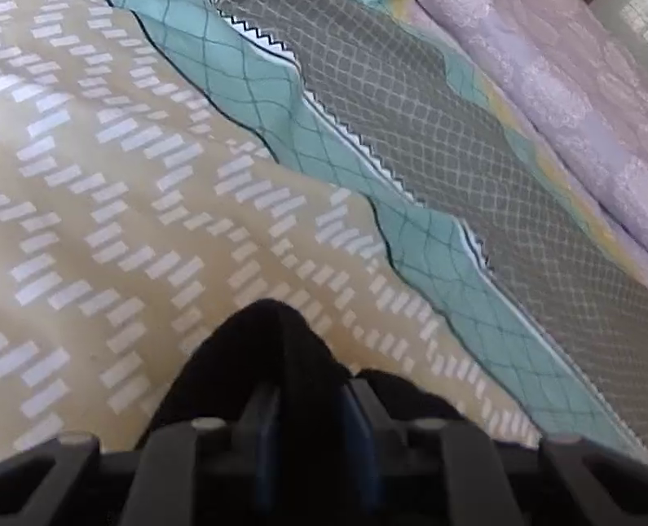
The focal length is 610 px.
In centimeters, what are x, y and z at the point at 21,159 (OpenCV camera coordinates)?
(-9.9, -3.4, 18.0)

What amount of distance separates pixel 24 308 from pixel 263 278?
0.09 m

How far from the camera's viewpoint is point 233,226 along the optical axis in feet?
0.75

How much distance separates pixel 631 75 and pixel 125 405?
1147mm

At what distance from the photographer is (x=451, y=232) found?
13.77 inches

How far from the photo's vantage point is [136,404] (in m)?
0.16

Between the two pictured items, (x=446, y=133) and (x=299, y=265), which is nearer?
(x=299, y=265)

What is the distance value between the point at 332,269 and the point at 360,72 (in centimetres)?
19.3

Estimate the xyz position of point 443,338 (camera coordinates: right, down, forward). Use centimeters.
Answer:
(5.6, 3.5, 28.0)

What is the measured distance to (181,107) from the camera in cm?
25.2

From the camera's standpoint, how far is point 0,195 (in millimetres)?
169

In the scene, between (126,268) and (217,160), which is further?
(217,160)

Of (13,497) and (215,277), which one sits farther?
(215,277)

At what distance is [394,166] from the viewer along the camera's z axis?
34.9cm

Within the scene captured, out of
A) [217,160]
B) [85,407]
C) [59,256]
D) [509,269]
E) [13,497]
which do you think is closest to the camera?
[13,497]

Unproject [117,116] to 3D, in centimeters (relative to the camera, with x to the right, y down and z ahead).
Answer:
(-7.8, -5.5, 21.6)

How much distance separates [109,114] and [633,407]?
0.39m

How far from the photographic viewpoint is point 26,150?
183mm

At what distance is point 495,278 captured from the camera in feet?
1.17

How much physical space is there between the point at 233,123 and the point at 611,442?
289 mm

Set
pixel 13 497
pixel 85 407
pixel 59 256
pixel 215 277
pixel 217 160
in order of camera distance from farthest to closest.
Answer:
pixel 217 160 → pixel 215 277 → pixel 59 256 → pixel 85 407 → pixel 13 497

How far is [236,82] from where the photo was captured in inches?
11.83

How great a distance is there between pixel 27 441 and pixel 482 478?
0.11 m
